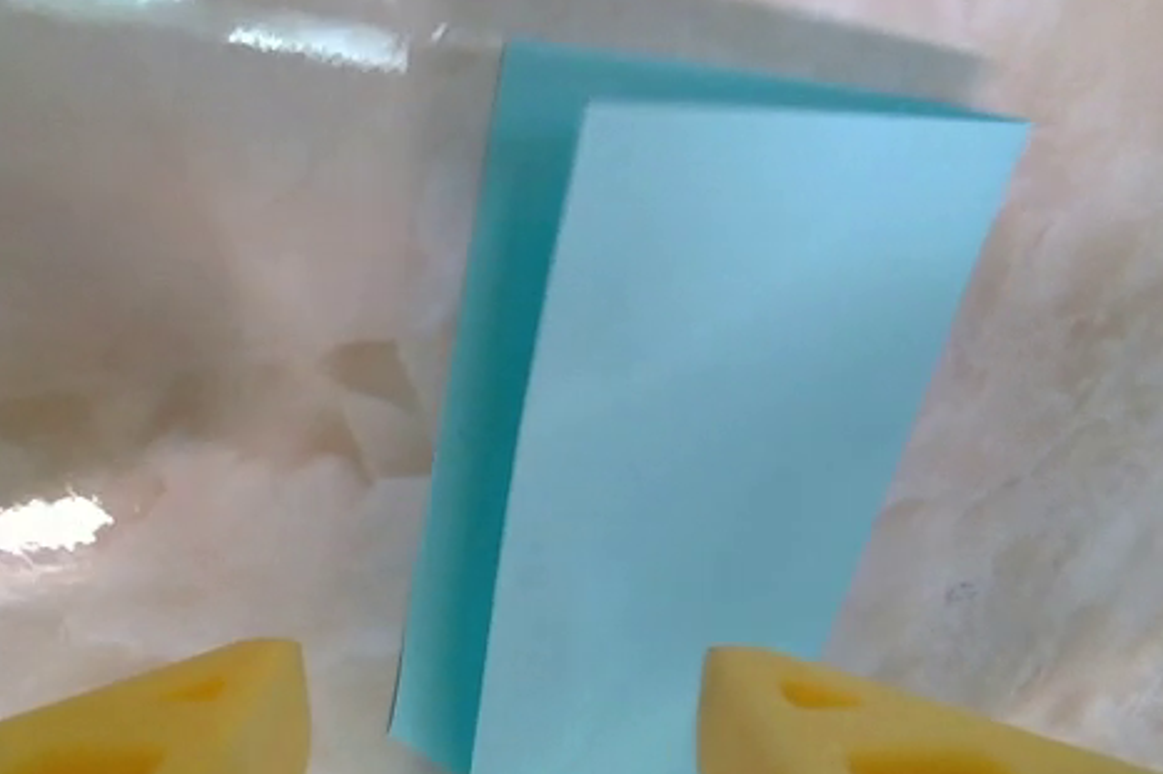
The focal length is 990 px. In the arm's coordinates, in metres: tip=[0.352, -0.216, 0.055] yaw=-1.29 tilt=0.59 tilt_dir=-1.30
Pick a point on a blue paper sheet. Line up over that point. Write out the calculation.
Blue paper sheet: at (757, 273)
Spot straight below the gripper: (330, 489)
Error right in the picture ≈ 0.066 m
Error up in the picture ≈ 0.016 m
Picture right, in the arm's axes = (cos(yaw), sin(yaw)) = (cos(-1.29), sin(-1.29)) = (0.277, -0.961)
Picture up, in the arm's axes = (-sin(yaw), cos(yaw)) = (0.961, 0.277)
Move = error right × picture right + error up × picture up = 0.066 × (0.277, -0.961) + 0.016 × (0.961, 0.277) = (0.034, -0.059) m
Target = tip + move = (0.352, -0.216) + (0.034, -0.059) = (0.386, -0.275) m
Distance to move = √(0.034² + (-0.059)²) = 0.068 m
Lined up before the move (within 0.02 m)? 0.068 ≥ 0.02, so no
